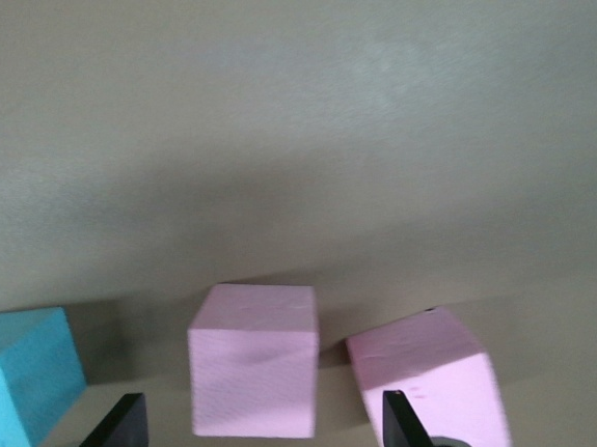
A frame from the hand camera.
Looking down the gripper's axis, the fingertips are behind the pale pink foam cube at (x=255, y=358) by 2.5 cm.
